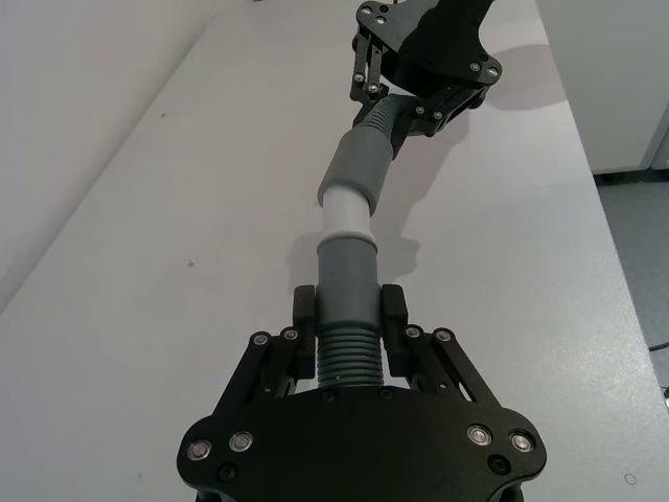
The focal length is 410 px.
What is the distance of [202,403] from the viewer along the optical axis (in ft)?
0.909

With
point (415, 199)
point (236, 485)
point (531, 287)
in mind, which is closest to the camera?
point (236, 485)

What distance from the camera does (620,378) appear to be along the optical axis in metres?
0.245

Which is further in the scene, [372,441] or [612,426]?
[612,426]

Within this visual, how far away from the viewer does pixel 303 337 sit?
15.5 centimetres

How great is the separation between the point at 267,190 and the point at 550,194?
0.845 feet

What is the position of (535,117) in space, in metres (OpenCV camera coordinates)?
(0.203, -0.136, 0.410)

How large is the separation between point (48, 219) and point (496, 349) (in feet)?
1.602

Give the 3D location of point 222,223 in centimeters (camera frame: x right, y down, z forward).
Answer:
(-10.6, -2.8, 39.4)

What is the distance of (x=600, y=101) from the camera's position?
3.666 ft

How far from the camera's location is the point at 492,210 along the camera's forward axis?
342 millimetres

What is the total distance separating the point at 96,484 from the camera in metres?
0.253

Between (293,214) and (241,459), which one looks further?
(293,214)

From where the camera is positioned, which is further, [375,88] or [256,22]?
[256,22]

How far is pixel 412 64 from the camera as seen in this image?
236 millimetres

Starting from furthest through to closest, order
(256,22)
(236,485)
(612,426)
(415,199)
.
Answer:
1. (256,22)
2. (415,199)
3. (612,426)
4. (236,485)

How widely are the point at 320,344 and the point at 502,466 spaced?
0.076 meters

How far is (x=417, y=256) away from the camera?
1.068ft

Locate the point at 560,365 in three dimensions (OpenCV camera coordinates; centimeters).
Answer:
(14.2, 7.0, 25.4)

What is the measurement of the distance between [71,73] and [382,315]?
1.709 ft

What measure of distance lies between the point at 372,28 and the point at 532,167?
20.6cm

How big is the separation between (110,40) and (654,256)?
4.514 ft

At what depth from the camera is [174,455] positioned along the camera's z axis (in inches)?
10.10
